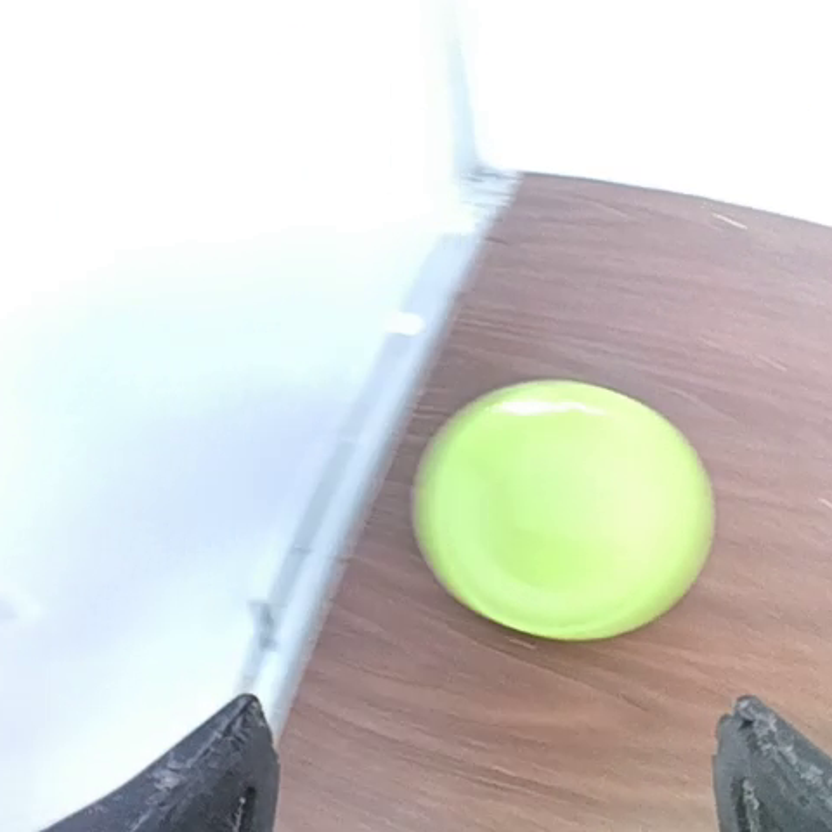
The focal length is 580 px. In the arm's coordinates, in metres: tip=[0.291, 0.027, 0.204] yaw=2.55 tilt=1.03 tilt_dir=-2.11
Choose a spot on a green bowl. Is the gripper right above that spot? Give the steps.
Green bowl: pixel (565, 501)
Where the gripper would land: (531, 769)
Gap right in the image ≈ 0.023 m
Gap up in the image ≈ 0.143 m
Image right, in the arm's axes = (cos(yaw), sin(yaw)) = (cos(2.55), sin(2.55)) = (-0.830, 0.558)
Image up, in the arm's axes = (-sin(yaw), cos(yaw)) = (-0.558, -0.830)
Move = gap right × image right + gap up × image up = 0.023 × (-0.830, 0.558) + 0.143 × (-0.558, -0.830) = (-0.099, -0.106) m
Target = tip + move = (0.291, 0.027) + (-0.099, -0.106) = (0.192, -0.079) m
Distance to move = √((-0.099)² + (-0.106)²) = 0.145 m
Lined up (within 0.02 m)? 0.145 ≥ 0.02, so no
